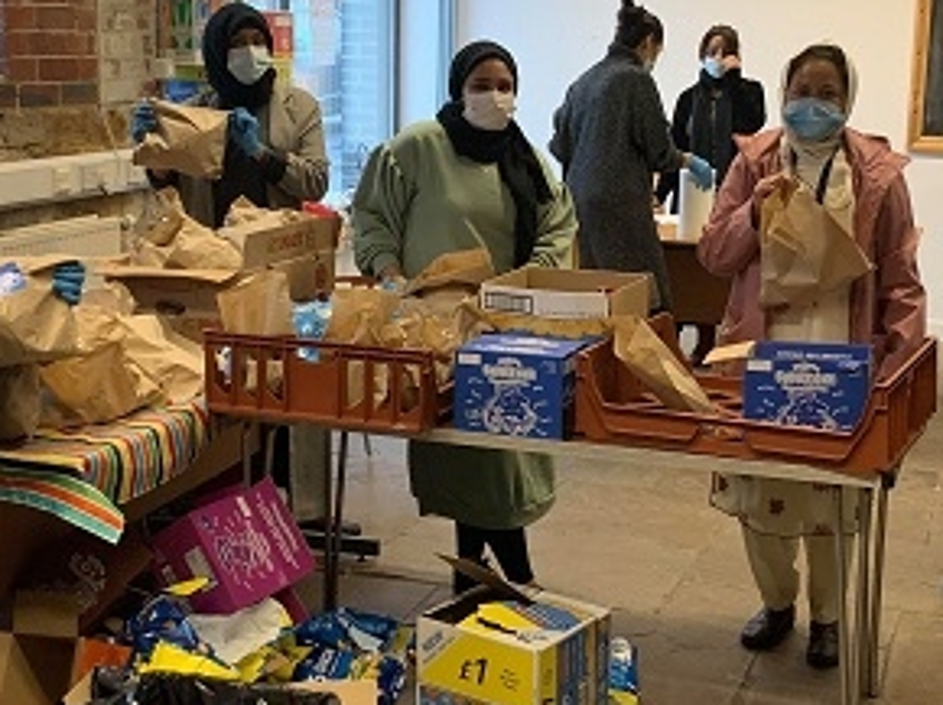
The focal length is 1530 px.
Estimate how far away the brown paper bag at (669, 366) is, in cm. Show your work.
Edge pixels: (616, 317), (703, 415)
Physical span: about 24.8 cm
Span in pixels = sqrt((703 - 616)^2 + (415 - 317)^2) = 131 px
Distance = focal length * physical span / span in pixels = 1530 * 24.8 / 131 = 289.6 cm
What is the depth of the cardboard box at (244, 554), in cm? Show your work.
Edge pixels: (167, 582), (293, 515)
Physical span: about 30.9 cm
Span in pixels = sqrt((293 - 167)^2 + (582 - 515)^2) = 143 px
Distance = focal length * physical span / span in pixels = 1530 * 30.9 / 143 = 330.6 cm
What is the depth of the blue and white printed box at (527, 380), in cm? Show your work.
Edge pixels: (453, 386), (573, 386)
Physical span: about 22.7 cm
Span in pixels = 573 - 453 = 120 px
Distance = focal length * physical span / span in pixels = 1530 * 22.7 / 120 = 289.4 cm
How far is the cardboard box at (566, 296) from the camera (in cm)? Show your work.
Edge pixels: (479, 290), (653, 301)
Physical span: about 36.0 cm
Span in pixels = sqrt((653 - 479)^2 + (301 - 290)^2) = 174 px
Distance = focal length * physical span / span in pixels = 1530 * 36.0 / 174 = 316.6 cm
